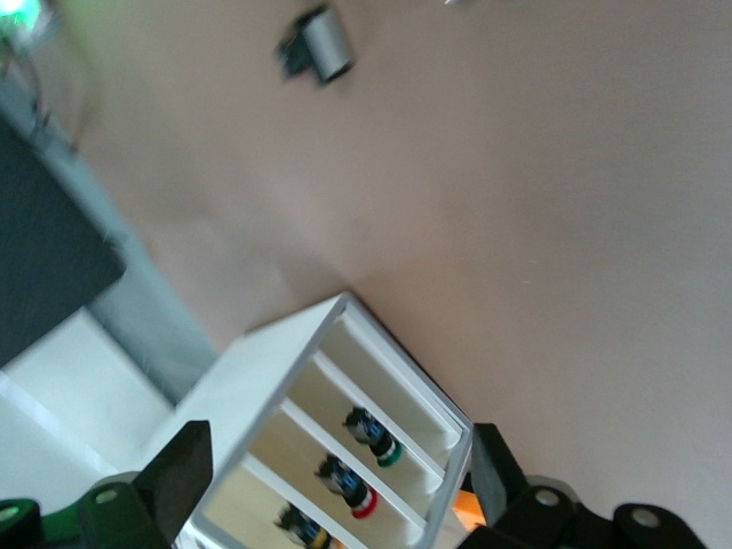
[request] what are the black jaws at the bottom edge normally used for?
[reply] they're used for gripping and picking things up.
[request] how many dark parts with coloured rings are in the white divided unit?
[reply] there are three of them.
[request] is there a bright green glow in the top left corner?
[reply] yes, there's a green glow up there.
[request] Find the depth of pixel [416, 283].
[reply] 48.7 cm
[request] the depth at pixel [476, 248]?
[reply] 41.4 cm
